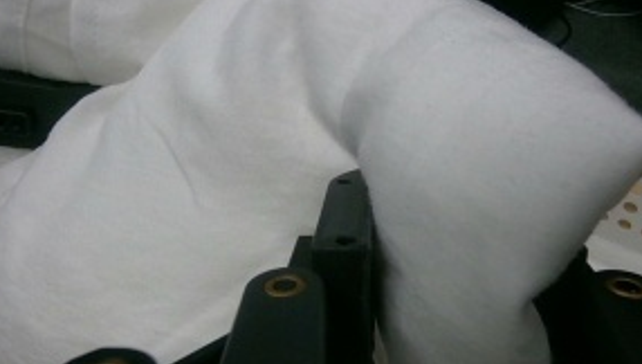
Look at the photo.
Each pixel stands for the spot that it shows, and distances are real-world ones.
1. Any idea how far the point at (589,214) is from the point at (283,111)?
I'd say 0.067 m.
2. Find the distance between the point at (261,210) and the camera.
About 0.112 m.
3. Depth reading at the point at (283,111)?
Depth: 0.109 m.
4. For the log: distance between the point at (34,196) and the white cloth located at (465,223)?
Roughly 0.129 m in a straight line.
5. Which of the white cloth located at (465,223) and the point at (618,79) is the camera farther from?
That's the point at (618,79).
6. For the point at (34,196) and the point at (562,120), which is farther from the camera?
The point at (34,196) lies farther out.
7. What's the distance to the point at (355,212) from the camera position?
Roughly 0.084 m.
